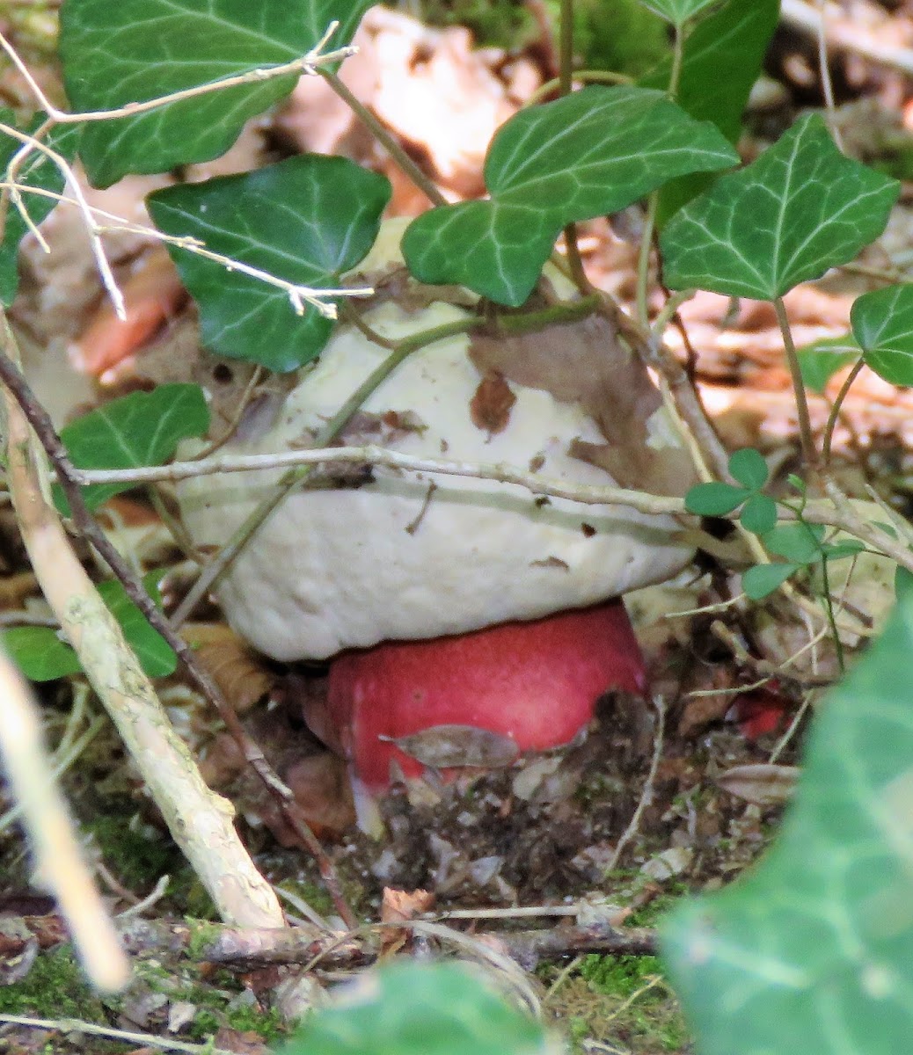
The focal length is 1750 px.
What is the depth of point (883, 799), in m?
0.20
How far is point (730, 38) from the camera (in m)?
0.42
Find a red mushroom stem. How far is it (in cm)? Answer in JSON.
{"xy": [482, 686], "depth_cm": 40.5}
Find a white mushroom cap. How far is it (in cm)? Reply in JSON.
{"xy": [415, 522], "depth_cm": 37.7}
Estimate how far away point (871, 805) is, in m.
0.20
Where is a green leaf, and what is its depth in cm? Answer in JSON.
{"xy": [558, 185], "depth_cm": 35.7}
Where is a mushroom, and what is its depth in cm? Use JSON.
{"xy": [453, 547], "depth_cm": 37.7}
